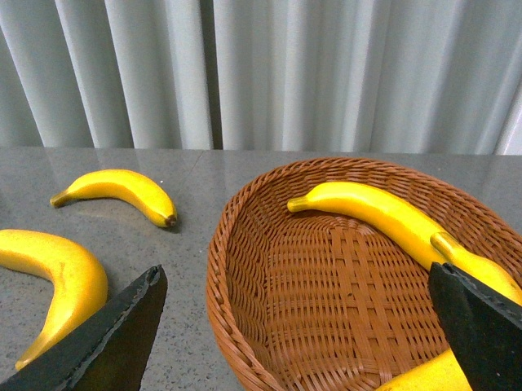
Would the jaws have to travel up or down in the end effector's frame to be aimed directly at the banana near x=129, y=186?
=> down
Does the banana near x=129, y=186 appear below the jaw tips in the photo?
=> no
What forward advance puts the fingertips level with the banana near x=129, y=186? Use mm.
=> 297
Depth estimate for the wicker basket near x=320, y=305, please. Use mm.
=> 279
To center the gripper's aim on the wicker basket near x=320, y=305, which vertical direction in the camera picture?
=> down
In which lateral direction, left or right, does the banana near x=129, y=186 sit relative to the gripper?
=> left
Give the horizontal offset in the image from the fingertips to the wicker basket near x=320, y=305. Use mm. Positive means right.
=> 42
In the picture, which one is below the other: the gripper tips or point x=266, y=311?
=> point x=266, y=311
